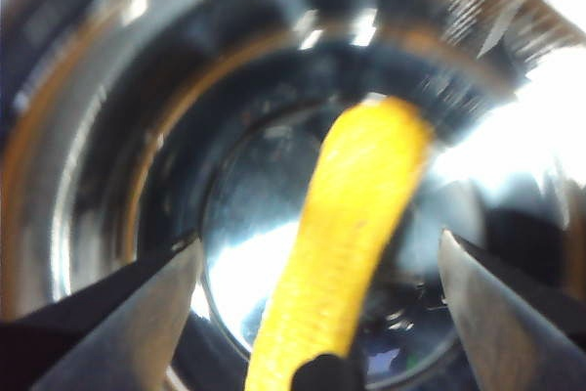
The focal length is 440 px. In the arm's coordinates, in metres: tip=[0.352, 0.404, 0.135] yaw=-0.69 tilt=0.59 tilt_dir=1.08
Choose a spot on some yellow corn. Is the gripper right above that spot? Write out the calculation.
Yellow corn: at (347, 216)
Where the gripper would land: (327, 240)
Gap right in the picture ≈ 0.007 m
Gap up in the picture ≈ 0.009 m
Picture right, in the arm's axes = (cos(yaw), sin(yaw)) = (cos(-0.69), sin(-0.69)) = (0.771, -0.637)
Picture up, in the arm's axes = (-sin(yaw), cos(yaw)) = (0.637, 0.771)
Move = gap right × picture right + gap up × picture up = 0.007 × (0.771, -0.637) + 0.009 × (0.637, 0.771) = (0.011, 0.002) m
Target = tip + move = (0.352, 0.404) + (0.011, 0.002) = (0.363, 0.406) m
Distance to move = √(0.011² + 0.002²) = 0.011 m
Lined up (within 0.02 m)? 0.011 < 0.02, so yes
